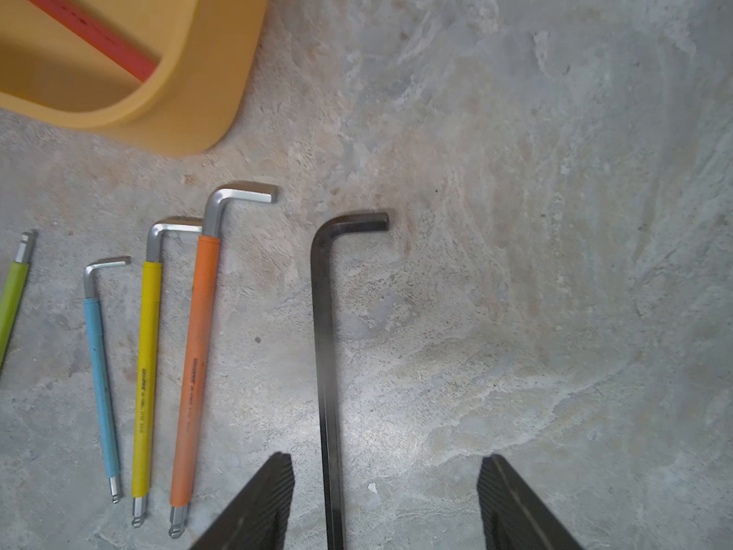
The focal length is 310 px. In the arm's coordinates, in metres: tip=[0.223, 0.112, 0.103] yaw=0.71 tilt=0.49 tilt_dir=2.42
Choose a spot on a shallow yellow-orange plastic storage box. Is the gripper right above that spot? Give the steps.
Shallow yellow-orange plastic storage box: at (30, 67)
Where the gripper would land: (400, 378)
Error right in the picture ≈ -0.237 m
Error up in the picture ≈ 0.183 m
Picture right, in the arm's axes = (cos(yaw), sin(yaw)) = (cos(0.71), sin(0.71)) = (0.758, 0.652)
Picture up, in the arm's axes = (-sin(yaw), cos(yaw)) = (-0.652, 0.758)
Move = error right × picture right + error up × picture up = -0.237 × (0.758, 0.652) + 0.183 × (-0.652, 0.758) = (-0.299, -0.016) m
Target = tip + move = (0.223, 0.112) + (-0.299, -0.016) = (-0.076, 0.096) m
Distance to move = √((-0.299)² + (-0.016)²) = 0.299 m
Lined up (within 0.02 m)? 0.299 ≥ 0.02, so no
